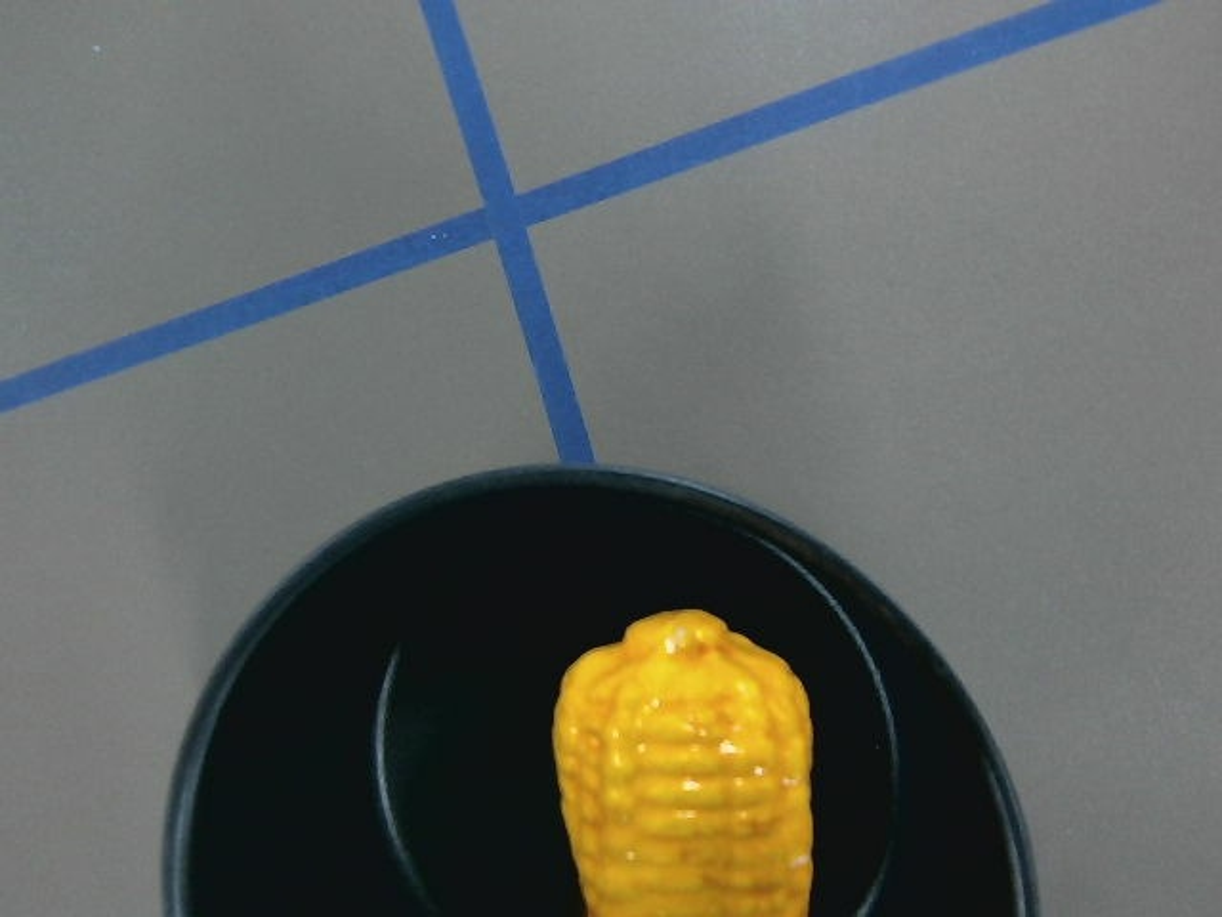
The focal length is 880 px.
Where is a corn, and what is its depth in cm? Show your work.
Position in the image: (684, 784)
Edge pixels: (556, 763), (812, 763)
Span in pixels = 812 − 556 = 256 px
Actual span ≈ 5.2 cm
Depth = focal length × actual span ÷ span in pixels = 880 × 5.2 ÷ 256 = 17.9 cm
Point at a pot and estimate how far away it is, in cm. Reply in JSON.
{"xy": [382, 765], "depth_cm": 25.0}
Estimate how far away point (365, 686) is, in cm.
24.5
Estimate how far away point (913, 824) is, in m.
0.235
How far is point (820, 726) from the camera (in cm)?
24.0
